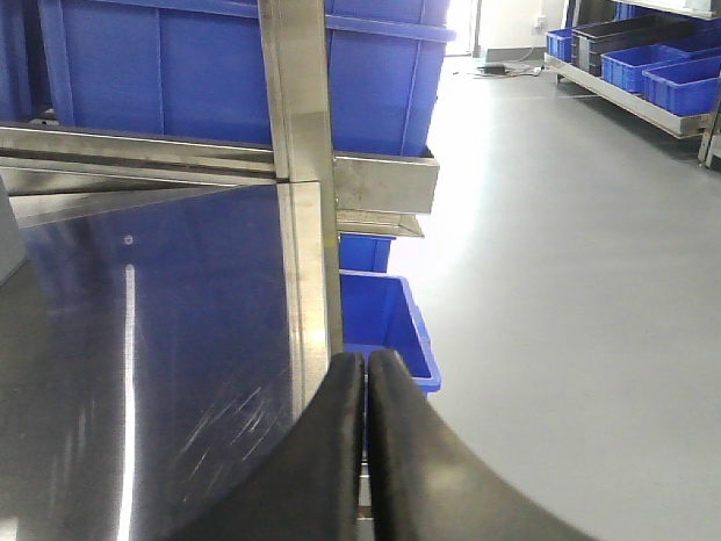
* **closer to camera (pixel <152, 297> vs the smaller blue bin seen at <386, 325>):** Pixel <152, 297>.
* **more remote of pixel <430, 442> and pixel <325, 86>:** Pixel <325, 86>.
* **Distance (pixel <33, 377>, pixel <325, 86>):** 39 centimeters.
